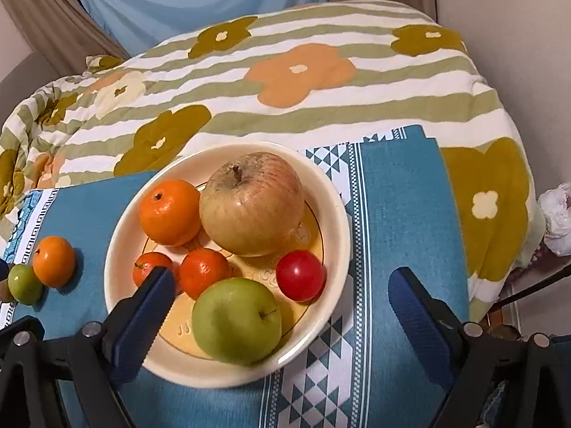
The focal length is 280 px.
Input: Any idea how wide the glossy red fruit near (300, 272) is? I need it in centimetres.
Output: 3.3 centimetres
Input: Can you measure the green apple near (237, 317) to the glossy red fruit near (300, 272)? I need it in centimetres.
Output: 4.8 centimetres
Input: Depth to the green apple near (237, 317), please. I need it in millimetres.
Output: 137 millimetres
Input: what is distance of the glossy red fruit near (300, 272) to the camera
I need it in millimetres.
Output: 164 millimetres
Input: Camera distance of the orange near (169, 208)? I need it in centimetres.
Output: 20.1 centimetres
